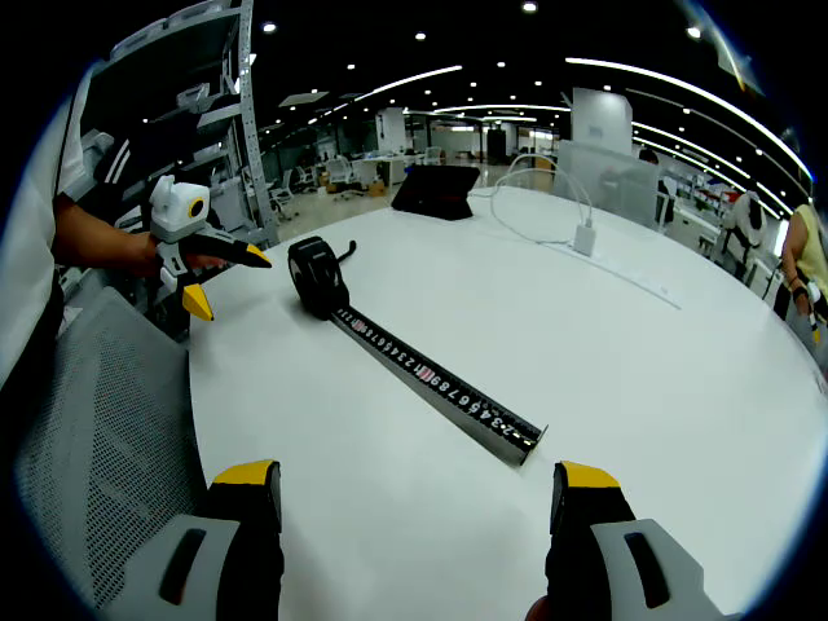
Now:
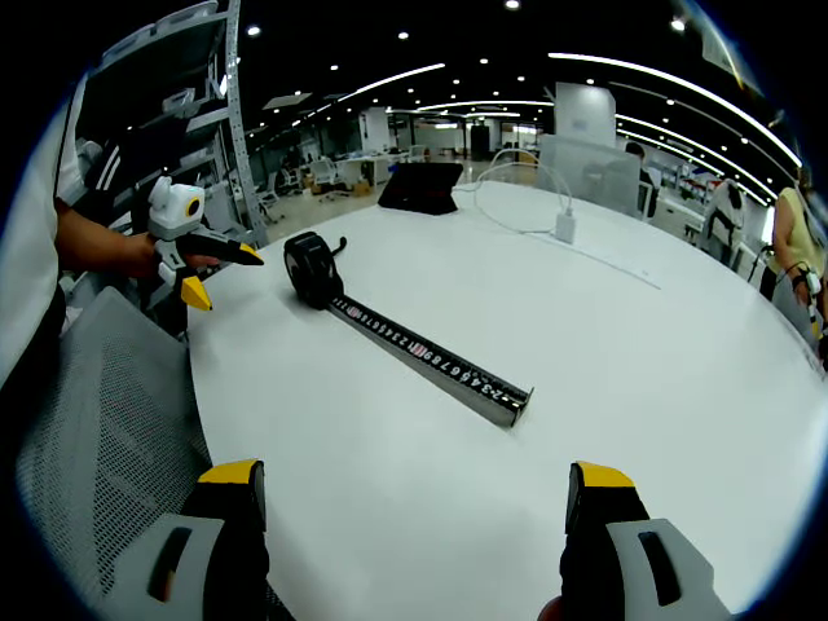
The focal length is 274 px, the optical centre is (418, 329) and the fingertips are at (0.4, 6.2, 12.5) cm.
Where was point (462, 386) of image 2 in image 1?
[471, 418]
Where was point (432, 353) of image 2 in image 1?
[440, 379]
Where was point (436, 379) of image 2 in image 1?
[443, 408]
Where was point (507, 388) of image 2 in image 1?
[519, 423]
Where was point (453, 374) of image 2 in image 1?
[461, 404]
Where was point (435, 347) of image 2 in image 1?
[443, 372]
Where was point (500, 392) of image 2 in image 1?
[511, 427]
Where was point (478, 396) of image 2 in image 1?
[487, 431]
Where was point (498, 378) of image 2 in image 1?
[510, 411]
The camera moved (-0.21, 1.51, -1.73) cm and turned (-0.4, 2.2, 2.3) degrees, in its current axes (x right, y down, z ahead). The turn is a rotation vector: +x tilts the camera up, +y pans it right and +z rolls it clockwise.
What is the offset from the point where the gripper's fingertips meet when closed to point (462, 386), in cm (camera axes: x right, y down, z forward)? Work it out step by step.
In image 1: (471, 418)
Lens distortion: too large to triangulate
Depth ≈ 20.0 cm
Right of the camera ≈ 3.3 cm
Down from the camera ≈ 4.3 cm
Offset = (right, down, depth) - fingertips = (3.3, 4.3, 20.0) - (0.4, 6.2, 12.5) = (2.9, -1.9, 7.5) cm
Between the fingers? no
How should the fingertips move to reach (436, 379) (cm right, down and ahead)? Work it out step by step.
In image 1: (443, 408)
Lens distortion: small
With the camera's turn undone = (443, 408) rotated by (0.4, -2.2, -2.3) degrees = (435, 405)
Parallax in y = 405 - 379 = 26 px
Pixels from centre = 405 - 329 = 76 px
Depth = (focal length * move down - pixels from centre * move ahead) / parallax = (274 * 1.51 - 76 * (-1.73)) / 26 = (413.74 - (-131.48)) / 26 = 545.22 / 26 = 21.0 cm
Right of the camera = (x - centre x) * depth / focal length = (436 - 418) * 21.0 / 274 = 1.4 cm
Down from the camera = (y - centre y) * depth / focal length = (379 - 329) * 21.0 / 274 = 3.8 cm
Offset = (right, down, depth) - fingertips = (1.4, 3.8, 21.0) - (0.4, 6.2, 12.5) = (1.0, -2.4, 8.5) cm
Between the fingers? no
